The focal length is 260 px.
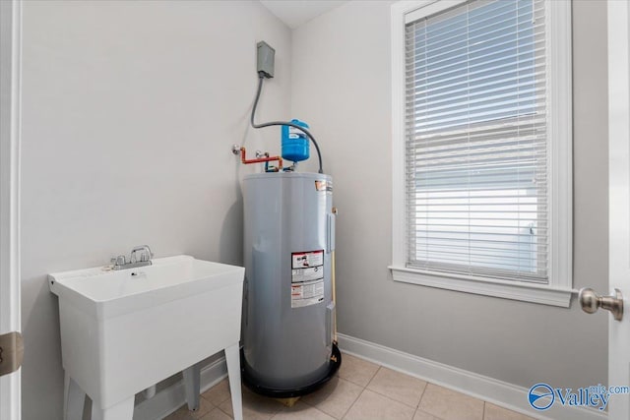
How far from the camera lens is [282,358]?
1.41m

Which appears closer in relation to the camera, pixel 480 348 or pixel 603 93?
pixel 603 93

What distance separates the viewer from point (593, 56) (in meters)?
1.24

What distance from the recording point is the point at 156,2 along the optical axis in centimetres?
133

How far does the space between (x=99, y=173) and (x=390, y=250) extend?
5.37ft

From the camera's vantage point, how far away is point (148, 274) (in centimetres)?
119

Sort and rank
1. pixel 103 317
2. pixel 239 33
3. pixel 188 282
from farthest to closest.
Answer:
pixel 239 33 > pixel 188 282 > pixel 103 317

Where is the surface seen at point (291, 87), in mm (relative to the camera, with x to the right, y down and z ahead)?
(-196, -1044, 2227)

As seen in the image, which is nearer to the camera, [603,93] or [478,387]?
[603,93]

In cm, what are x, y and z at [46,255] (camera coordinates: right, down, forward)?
(-102, 17, 100)

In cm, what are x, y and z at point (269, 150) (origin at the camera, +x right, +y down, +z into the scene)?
(-35, -45, 200)

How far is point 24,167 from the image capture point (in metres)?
0.94

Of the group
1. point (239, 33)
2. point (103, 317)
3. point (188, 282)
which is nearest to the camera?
point (103, 317)

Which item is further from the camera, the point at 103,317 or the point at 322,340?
the point at 322,340

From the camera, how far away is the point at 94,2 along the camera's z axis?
1117mm

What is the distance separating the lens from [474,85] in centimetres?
154

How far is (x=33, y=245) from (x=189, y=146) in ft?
2.54

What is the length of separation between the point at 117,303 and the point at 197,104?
3.72 feet

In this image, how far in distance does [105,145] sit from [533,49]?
7.07 feet

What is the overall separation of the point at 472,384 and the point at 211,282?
1563mm

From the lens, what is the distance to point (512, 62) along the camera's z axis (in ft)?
4.71

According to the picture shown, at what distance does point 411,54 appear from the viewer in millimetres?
1740

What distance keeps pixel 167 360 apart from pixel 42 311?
538 millimetres
